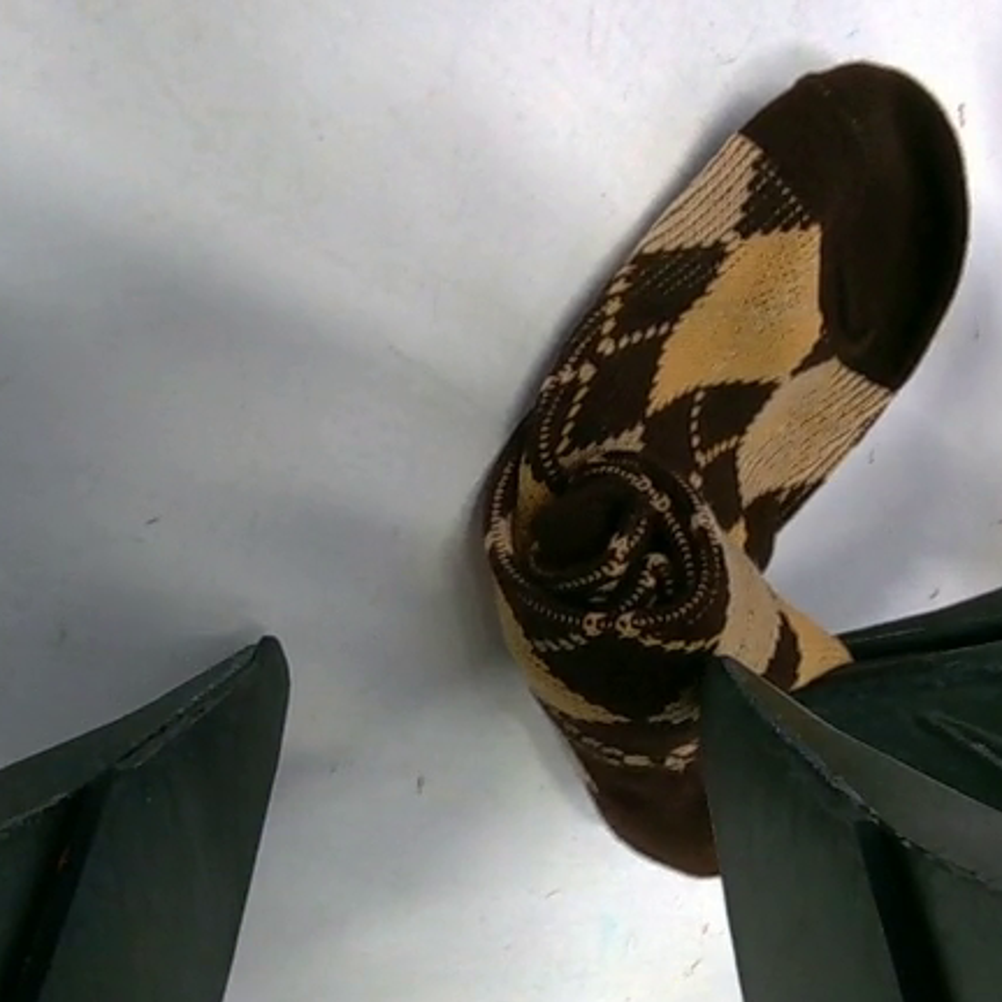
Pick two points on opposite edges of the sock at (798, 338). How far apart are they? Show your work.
Physical span ≈ 15.3 cm
Endpoints: (568, 741), (933, 103)
Span in the image = √((933 - 568)² + (741 - 103)²) = 735 px
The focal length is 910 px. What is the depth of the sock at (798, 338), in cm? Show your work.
Depth = focal length × physical span / span in the image = 910 × 15.3 / 735 = 18.9 cm
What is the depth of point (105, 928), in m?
0.087
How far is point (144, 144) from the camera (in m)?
0.117
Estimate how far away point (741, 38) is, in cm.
17.3
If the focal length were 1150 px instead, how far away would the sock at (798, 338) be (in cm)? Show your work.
Depth = focal length × physical span / span in the image = 1150 × 15.3 / 735 = 23.9 cm
